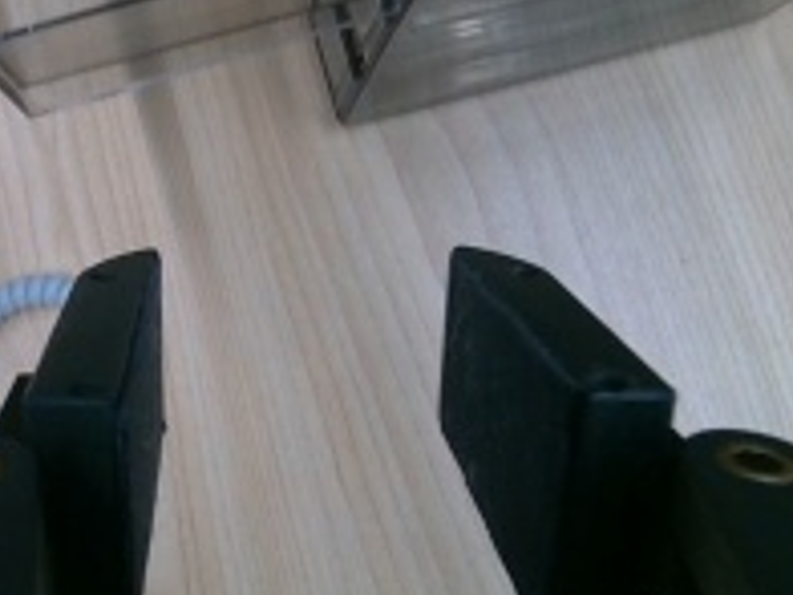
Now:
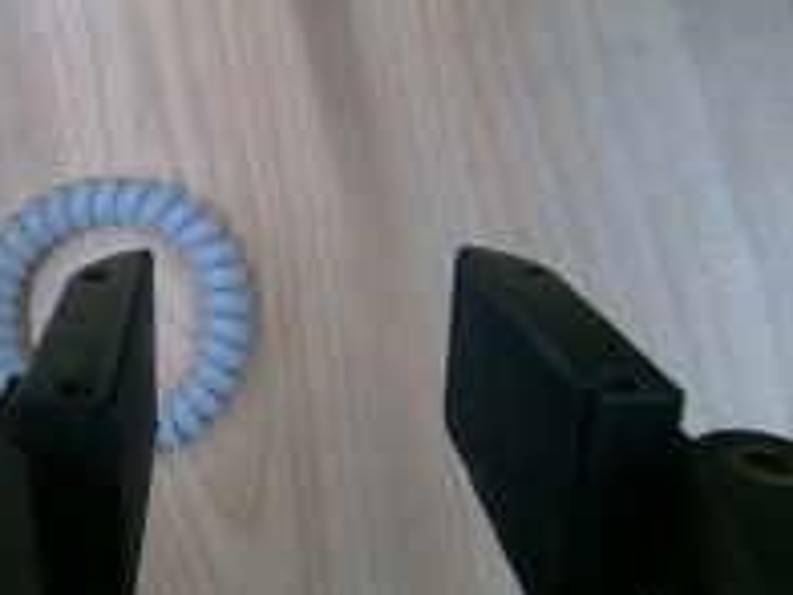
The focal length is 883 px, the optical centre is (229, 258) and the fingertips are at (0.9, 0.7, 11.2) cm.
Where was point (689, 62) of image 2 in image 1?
[401, 189]
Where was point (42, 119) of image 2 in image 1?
out of view
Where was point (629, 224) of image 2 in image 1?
[375, 294]
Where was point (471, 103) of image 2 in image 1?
[270, 218]
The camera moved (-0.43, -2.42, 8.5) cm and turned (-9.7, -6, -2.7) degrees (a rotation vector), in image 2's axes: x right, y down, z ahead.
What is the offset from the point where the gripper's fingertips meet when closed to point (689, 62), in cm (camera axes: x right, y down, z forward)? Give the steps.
In image 1: (401, 189)
Lens distortion: small
Without the rotation = (401, 189) rotated by (9.7, 6, 2.7) degrees = (513, 42)
Disparity in x = 513 - 689 = -176 px
Pixels from centre = 513 - 229 = 284 px
Depth = (focal length * move right - pixels from centre * move ahead) / disparity = (883 * (-0.43) - 284 * 8.5) / (-176) = (-379.69 - 2414) / (-176) = -2793.69 / (-176) = 15.9 cm
Right of the camera = (x - centre x) * depth / focal length = (689 - 229) * 15.9 / 883 = 8.3 cm
Down from the camera = (y - centre y) * depth / focal length = (62 - 258) * 15.9 / 883 = -3.5 cm
Offset = (right, down, depth) - fingertips = (8.3, -3.5, 15.9) - (0.9, 0.7, 11.2) = (7.4, -4.2, 4.7) cm
Is that point where the fingertips would close? no
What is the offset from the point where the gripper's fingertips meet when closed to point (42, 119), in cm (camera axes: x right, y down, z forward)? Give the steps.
In image 1: out of view, so can't triangulate
Depth by eye: about 16.5 cm
Right of the camera = (x - centre x) * depth / focal length = (42 - 229) * 16.5 / 883 = -3.5 cm
Down from the camera = (y - centre y) * depth / focal length = (119 - 258) * 16.5 / 883 = -2.6 cm
Offset = (right, down, depth) - fingertips = (-3.5, -2.6, 16.5) - (0.9, 0.7, 11.2) = (-4.4, -3.3, 5.3) cm
Is that point where the fingertips would close? no
